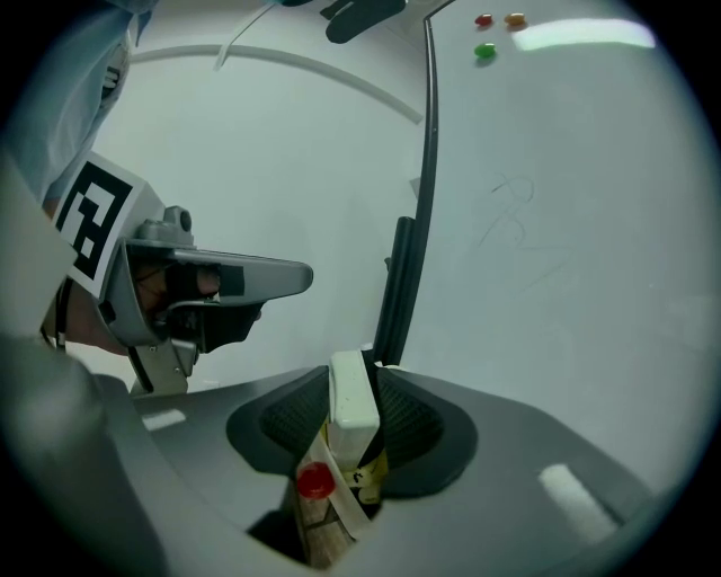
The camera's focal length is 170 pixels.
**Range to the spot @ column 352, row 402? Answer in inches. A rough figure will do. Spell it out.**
Four inches

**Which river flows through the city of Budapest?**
The Danube

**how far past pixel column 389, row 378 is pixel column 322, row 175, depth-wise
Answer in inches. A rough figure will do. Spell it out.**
Twenty-three inches

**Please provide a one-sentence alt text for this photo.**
A fisheye view shows a gripper holding a pale rectangular block, with a second grey gripper device visible at the left.

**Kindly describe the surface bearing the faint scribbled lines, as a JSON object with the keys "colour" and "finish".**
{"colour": "white", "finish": "glossy"}

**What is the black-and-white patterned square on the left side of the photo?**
It appears to be a printed fiducial marker attached to a gripper device.

